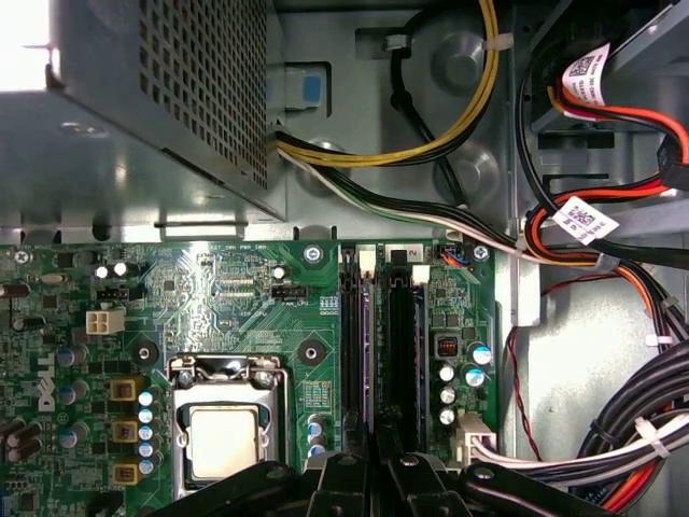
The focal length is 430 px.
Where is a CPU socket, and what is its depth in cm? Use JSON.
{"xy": [230, 403], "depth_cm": 18.5}
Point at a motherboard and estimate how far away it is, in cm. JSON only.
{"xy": [168, 366], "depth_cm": 18.5}
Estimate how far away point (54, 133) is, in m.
0.062
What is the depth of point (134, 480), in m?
0.182
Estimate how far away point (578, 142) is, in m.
0.189
